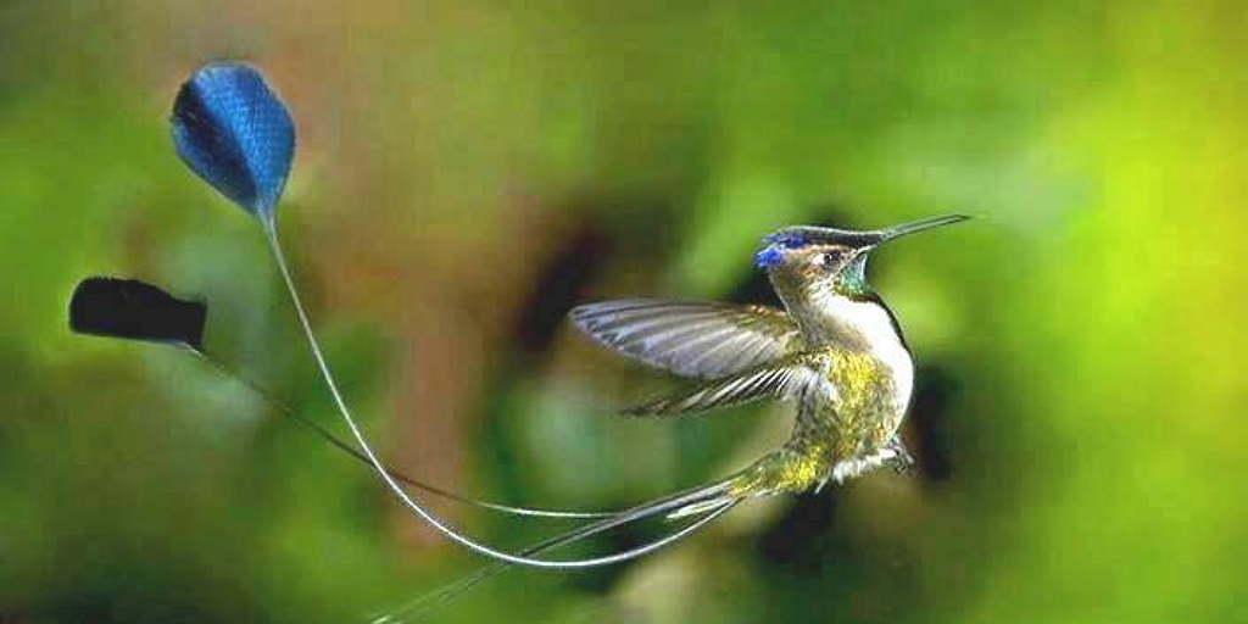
sensor-to-hummingbird distance (m) = 0.30
the point at (875, 449) distance to camera (m) = 0.30
the point at (1170, 324) z distance from camera (m) = 0.30
estimated 3D distance, the point at (1215, 372) to the hummingbird at (786, 357) (m) = 0.07
the point at (1215, 372) depth (m) = 0.30
the point at (81, 82) depth (from camera) (m) = 0.31
